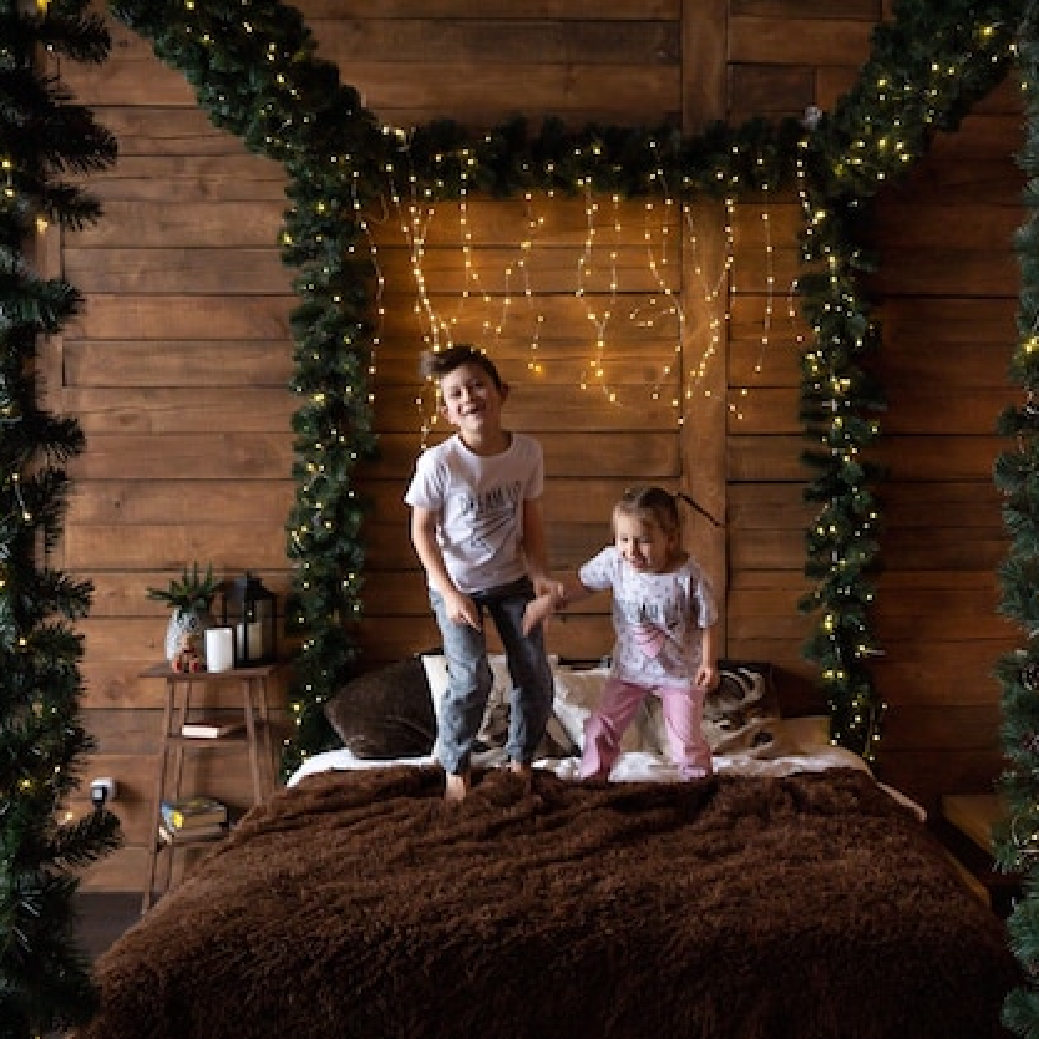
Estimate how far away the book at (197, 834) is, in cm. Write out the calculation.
Opposite edges: (158, 834), (226, 834)
Real size ≈ 24.2 cm
Size in the image = 226 − 158 = 68 px
Focal length ≈ 1120 px
Distance from the camera = focal length × real size / size in the image = 1120 × 24.2 / 68 = 398.6 cm
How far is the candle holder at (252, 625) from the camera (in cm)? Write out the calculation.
Opposite edges: (249, 572), (249, 665)
Real size ≈ 34.1 cm
Size in the image = 665 − 572 = 93 px
Distance from the camera = focal length × real size / size in the image = 1120 × 34.1 / 93 = 410.7 cm
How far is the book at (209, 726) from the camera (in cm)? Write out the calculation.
Opposite edges: (180, 731), (244, 722)
Real size ≈ 23.7 cm
Size in the image = √((244 − 180)² + (731 − 722)²) = 65 px
Distance from the camera = focal length × real size / size in the image = 1120 × 23.7 / 65 = 408.4 cm
